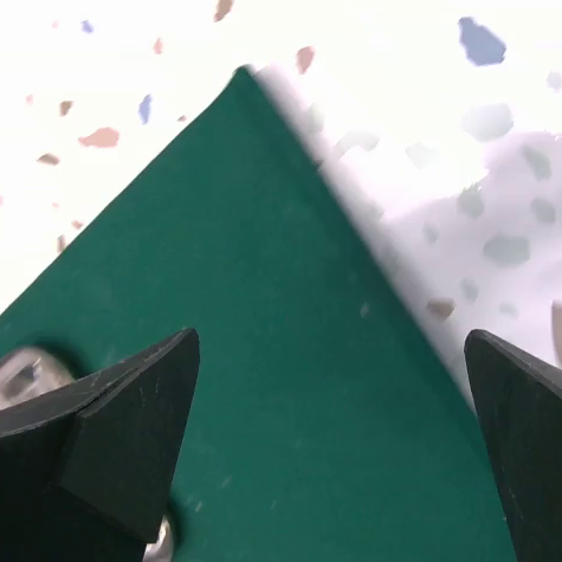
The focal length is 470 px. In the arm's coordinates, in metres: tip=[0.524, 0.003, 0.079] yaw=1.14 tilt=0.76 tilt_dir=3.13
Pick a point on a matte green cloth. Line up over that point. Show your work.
Matte green cloth: at (333, 449)
Spot straight below the gripper: (382, 301)
Offset right in the image: about -0.025 m
Offset up in the image: about -0.078 m
Image right, in the arm's axes = (cos(yaw), sin(yaw)) = (cos(1.14), sin(1.14)) = (0.418, 0.909)
Image up, in the arm's axes = (-sin(yaw), cos(yaw)) = (-0.909, 0.418)
Move = offset right * image right + offset up * image up = -0.025 * (0.418, 0.909) + (-0.078) * (-0.909, 0.418) = (0.060, -0.055) m
Goal = tip + move = (0.524, 0.003) + (0.060, -0.055) = (0.584, -0.052) m
Distance to move = sqrt(0.060^2 + (-0.055)^2) = 0.081 m
Lined up to begin with (within 0.02 m)? 0.081 >= 0.02, so no
